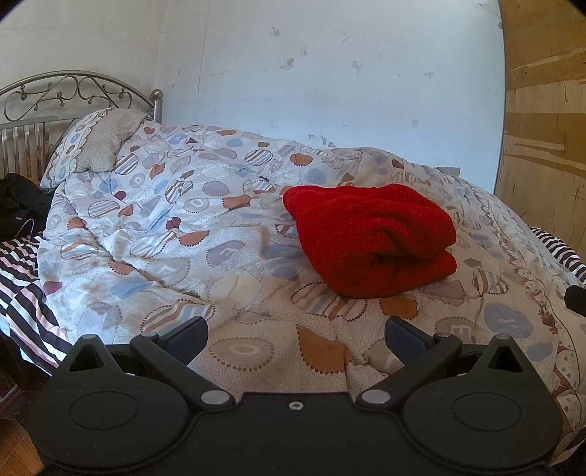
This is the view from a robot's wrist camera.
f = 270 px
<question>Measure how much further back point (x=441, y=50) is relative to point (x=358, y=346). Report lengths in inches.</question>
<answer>34.1</answer>
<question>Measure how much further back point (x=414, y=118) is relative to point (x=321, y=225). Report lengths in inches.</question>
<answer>39.9</answer>
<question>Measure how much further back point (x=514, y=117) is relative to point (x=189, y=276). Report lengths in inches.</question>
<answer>27.5</answer>
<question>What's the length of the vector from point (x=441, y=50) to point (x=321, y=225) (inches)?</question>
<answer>63.5</answer>
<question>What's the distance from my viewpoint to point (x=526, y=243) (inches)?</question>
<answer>17.9</answer>
